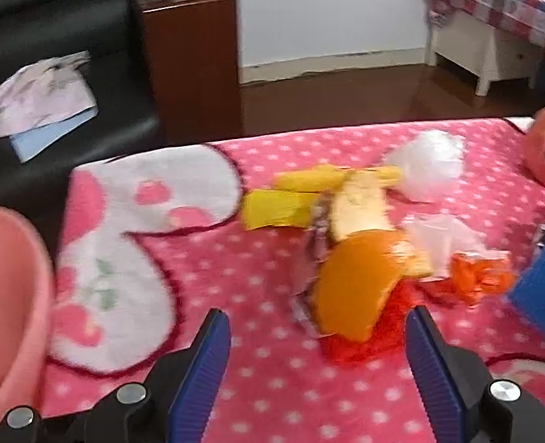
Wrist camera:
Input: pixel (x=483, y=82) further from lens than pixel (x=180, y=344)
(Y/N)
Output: Y
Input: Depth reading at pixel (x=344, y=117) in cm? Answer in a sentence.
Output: Its depth is about 142.0 centimeters.
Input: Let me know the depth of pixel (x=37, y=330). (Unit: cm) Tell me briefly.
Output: Somewhere near 19.8 centimeters.
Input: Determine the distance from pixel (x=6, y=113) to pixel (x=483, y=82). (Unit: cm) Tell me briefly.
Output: Close to 177.3 centimeters.
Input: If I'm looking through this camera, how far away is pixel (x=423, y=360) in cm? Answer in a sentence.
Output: I'd say 9.7 centimeters.
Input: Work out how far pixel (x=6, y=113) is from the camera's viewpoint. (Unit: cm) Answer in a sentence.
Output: It's 70.7 centimeters away.
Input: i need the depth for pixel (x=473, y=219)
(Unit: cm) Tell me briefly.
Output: 29.7 centimeters or so.
